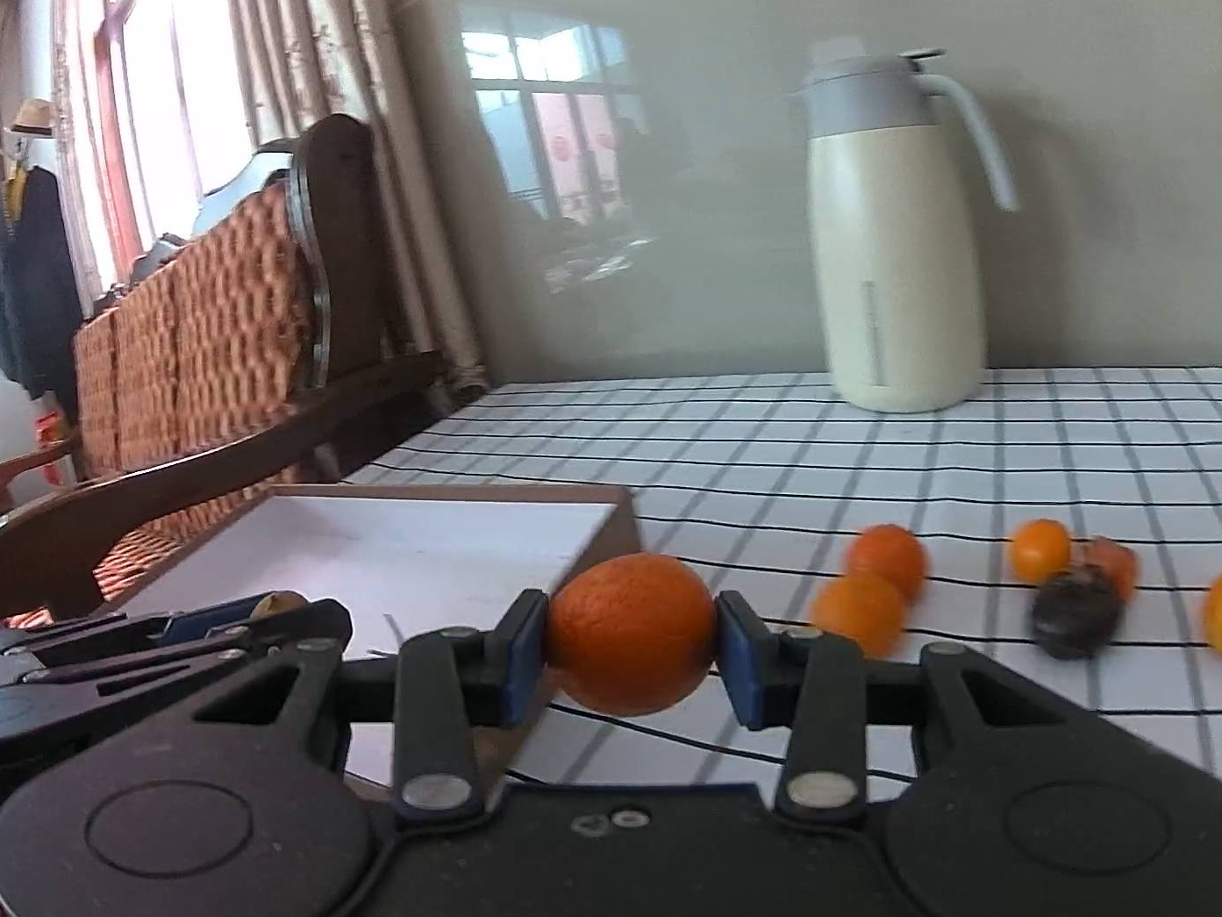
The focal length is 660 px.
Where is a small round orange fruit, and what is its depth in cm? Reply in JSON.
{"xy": [630, 632], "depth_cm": 11.7}
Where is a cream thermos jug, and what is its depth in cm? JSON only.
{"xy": [889, 217], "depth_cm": 42.0}
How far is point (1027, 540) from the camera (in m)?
0.26
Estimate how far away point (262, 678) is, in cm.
7.6
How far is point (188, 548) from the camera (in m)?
0.41
